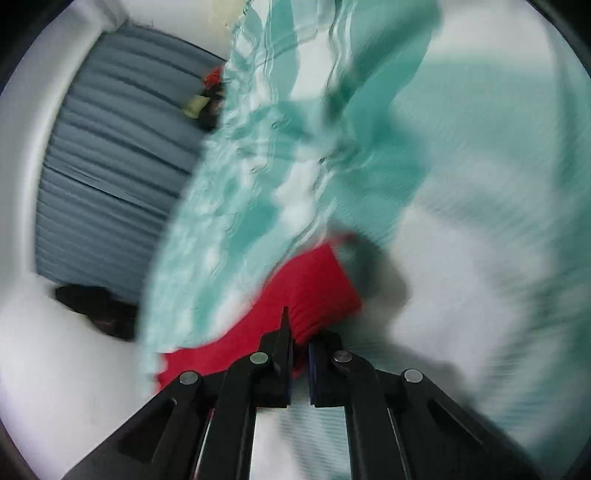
Depth check: which is nearer the camera, the red shirt at [314, 288] or the grey-blue curtain at [111, 165]? Answer in a sentence.
The red shirt is closest.

Depth reading at the spot at pixel [245, 285] (meters)? Tell me briefly.
Depth: 0.249 m.

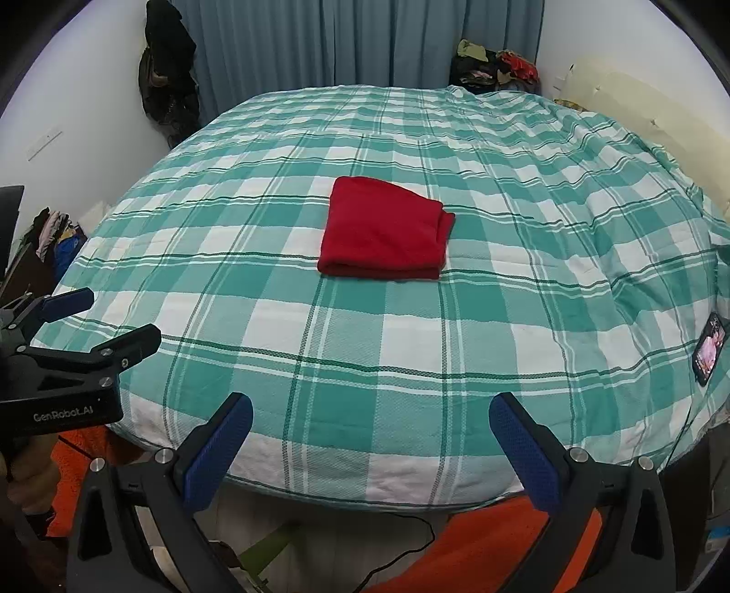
Depth check: which is nearer the camera, the spot at pixel [295, 173] or the spot at pixel [370, 96]? Answer in a sentence.
The spot at pixel [295, 173] is closest.

Depth reading at the spot at pixel [504, 167] (meters)? Tell me briefly.
Depth: 0.608 m.

